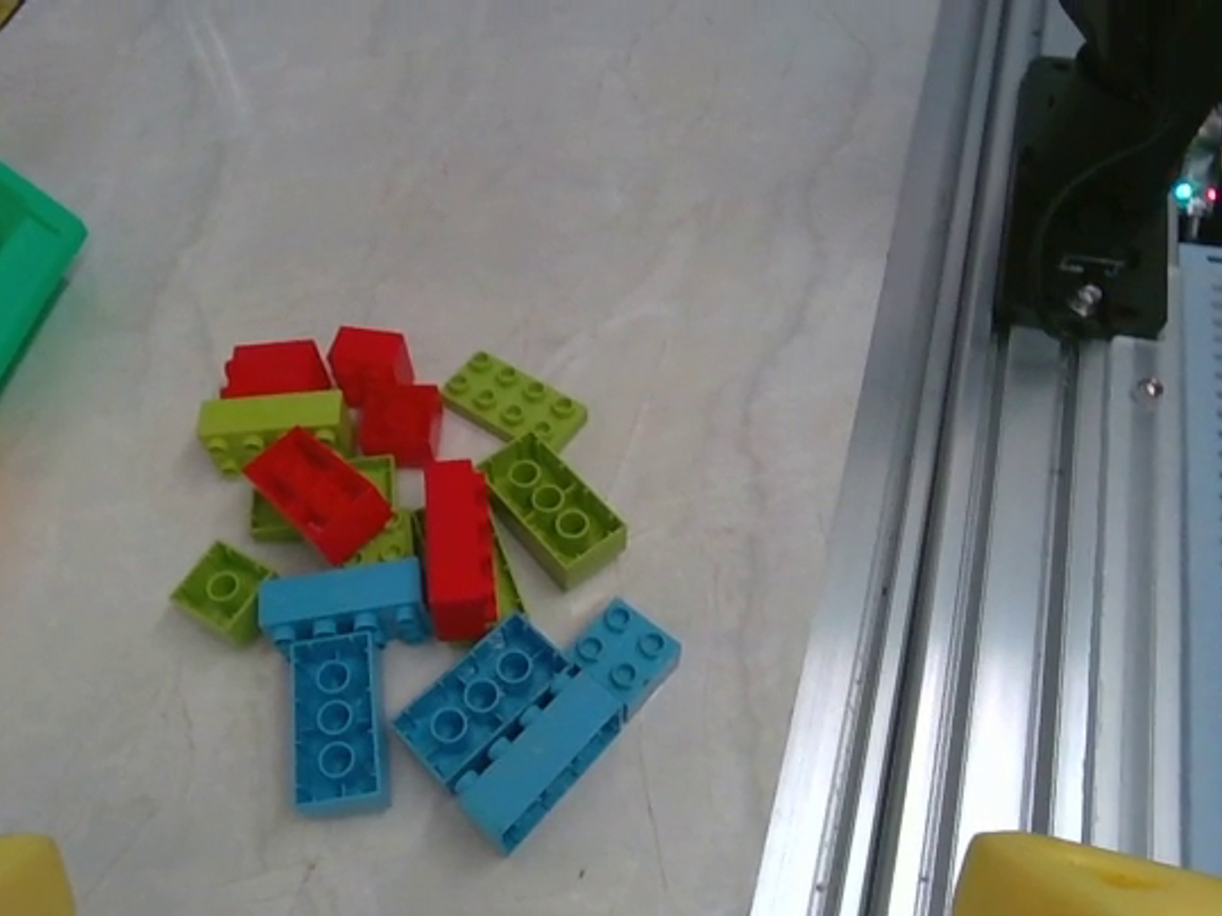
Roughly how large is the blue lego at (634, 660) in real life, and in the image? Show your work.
True size ≈ 3.3 cm
Endpoints: (596, 622), (658, 684)
Size in the image = √((658 − 596)² + (684 − 622)²) = 88 px
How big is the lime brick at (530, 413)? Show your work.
True size ≈ 6.3 cm
Endpoints: (457, 374), (573, 437)
Size in the image = √((573 − 457)² + (437 − 374)²) = 132 px
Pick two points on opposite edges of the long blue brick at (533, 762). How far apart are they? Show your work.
True size ≈ 6.4 cm
Endpoints: (477, 826), (602, 686)
Size in the image = √((602 − 477)² + (826 − 686)²) = 188 px
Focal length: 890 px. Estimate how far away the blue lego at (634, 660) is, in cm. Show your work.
Depth = focal length × true size ÷ size in the image = 890 × 3.3 ÷ 88 = 33.4 cm
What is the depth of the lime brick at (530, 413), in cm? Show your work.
Depth = focal length × true size ÷ size in the image = 890 × 6.3 ÷ 132 = 42.5 cm
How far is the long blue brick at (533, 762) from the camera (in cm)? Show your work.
Depth = focal length × true size ÷ size in the image = 890 × 6.4 ÷ 188 = 30.3 cm
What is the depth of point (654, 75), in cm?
53.3
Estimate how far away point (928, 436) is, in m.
0.390
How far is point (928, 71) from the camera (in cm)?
51.3
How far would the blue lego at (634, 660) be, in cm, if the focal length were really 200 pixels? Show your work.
Depth = focal length × true size ÷ size in the image = 200 × 3.3 ÷ 88 = 7.5 cm
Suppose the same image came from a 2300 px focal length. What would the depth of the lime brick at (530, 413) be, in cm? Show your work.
Depth = focal length × true size ÷ size in the image = 2300 × 6.3 ÷ 132 = 109.8 cm
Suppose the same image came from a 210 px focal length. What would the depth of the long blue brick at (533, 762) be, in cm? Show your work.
Depth = focal length × true size ÷ size in the image = 210 × 6.4 ÷ 188 = 7.1 cm
